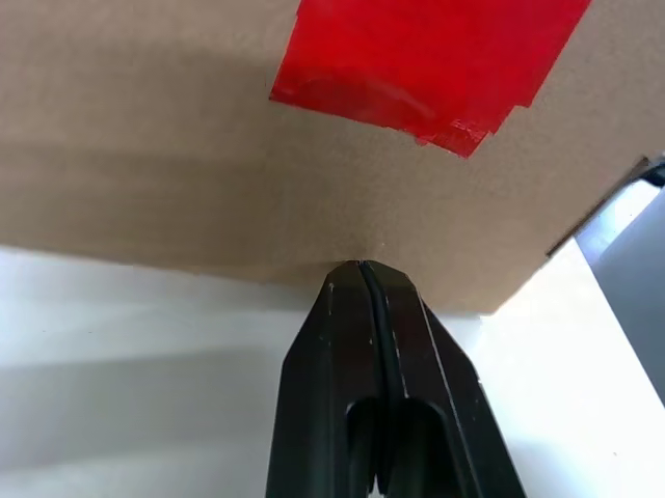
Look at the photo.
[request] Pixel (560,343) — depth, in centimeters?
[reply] 13.4 cm from the camera.
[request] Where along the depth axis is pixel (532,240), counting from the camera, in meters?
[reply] Somewhere near 0.098 m.
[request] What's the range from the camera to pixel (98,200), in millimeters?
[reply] I'd say 80 mm.
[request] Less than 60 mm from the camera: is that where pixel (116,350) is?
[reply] No
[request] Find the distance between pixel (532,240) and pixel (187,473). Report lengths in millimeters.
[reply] Just about 90 mm.
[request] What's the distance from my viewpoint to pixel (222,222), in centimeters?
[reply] Roughly 8.6 cm.
